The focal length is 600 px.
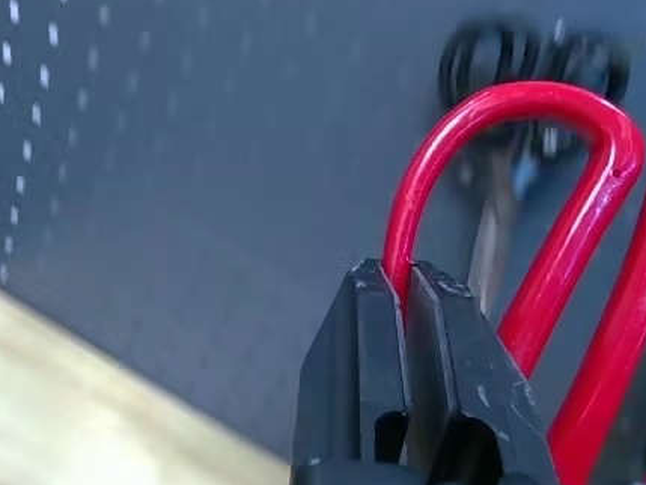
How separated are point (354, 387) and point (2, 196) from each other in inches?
14.21

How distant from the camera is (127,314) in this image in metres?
0.385

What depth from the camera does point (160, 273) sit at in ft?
1.190

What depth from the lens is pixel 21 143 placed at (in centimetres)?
35.4

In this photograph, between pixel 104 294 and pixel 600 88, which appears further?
pixel 104 294

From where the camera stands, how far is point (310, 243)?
0.320 metres

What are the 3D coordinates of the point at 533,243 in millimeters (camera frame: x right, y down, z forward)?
(101, 0, 280)

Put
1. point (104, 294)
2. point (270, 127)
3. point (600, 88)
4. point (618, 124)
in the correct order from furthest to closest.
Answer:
point (104, 294)
point (270, 127)
point (600, 88)
point (618, 124)

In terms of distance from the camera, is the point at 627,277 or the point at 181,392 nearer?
the point at 627,277

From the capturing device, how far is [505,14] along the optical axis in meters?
0.241

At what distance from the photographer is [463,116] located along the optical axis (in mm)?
115

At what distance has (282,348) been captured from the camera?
358 mm

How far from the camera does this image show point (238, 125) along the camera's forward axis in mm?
304

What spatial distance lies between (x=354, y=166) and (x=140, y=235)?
0.141m

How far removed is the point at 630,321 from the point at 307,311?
0.805ft

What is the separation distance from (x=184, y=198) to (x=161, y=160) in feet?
0.076

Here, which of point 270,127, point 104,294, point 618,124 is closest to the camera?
point 618,124

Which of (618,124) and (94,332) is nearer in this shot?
(618,124)

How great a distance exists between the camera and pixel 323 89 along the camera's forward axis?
28.1cm

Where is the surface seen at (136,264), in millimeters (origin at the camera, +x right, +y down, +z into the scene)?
(-112, 13, 366)

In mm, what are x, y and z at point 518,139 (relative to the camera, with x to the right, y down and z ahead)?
(82, -43, 245)

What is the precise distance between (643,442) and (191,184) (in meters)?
0.282

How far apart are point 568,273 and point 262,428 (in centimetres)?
31.8
